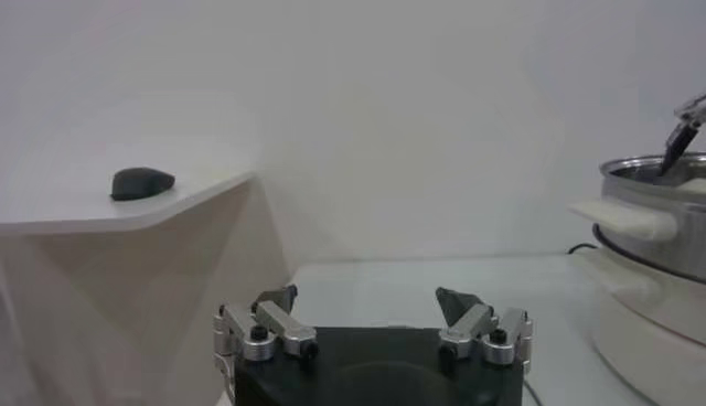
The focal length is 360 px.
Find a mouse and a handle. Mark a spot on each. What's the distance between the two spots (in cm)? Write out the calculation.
Mouse: at (138, 182), depth ≈ 49.6 cm
Handle: at (648, 224), depth ≈ 30.2 cm
Gap across the image ≈ 54.6 cm
Depth gap = 49.6 − 30.2 = 19.4 cm
Distance = √(gap across the image² + depth gap²) = √(54.6² + 19.4²) = 57.9 cm
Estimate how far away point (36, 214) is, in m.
0.448
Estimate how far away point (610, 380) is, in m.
0.395
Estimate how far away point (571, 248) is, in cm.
72.6
